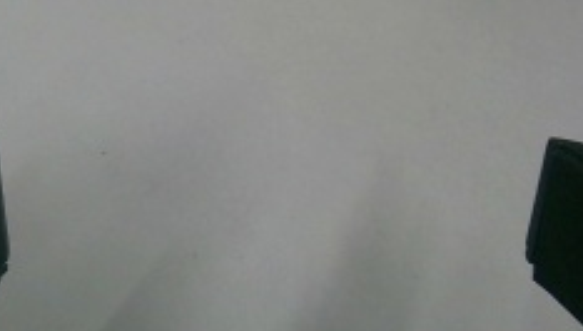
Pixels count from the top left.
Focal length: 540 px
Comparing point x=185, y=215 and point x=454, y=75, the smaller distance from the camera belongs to point x=185, y=215.
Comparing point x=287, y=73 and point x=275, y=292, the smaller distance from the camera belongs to point x=275, y=292.
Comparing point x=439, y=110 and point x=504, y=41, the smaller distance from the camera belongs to point x=439, y=110.
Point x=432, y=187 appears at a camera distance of 6.7 inches.
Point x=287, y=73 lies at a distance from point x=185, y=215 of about 2.6 inches.
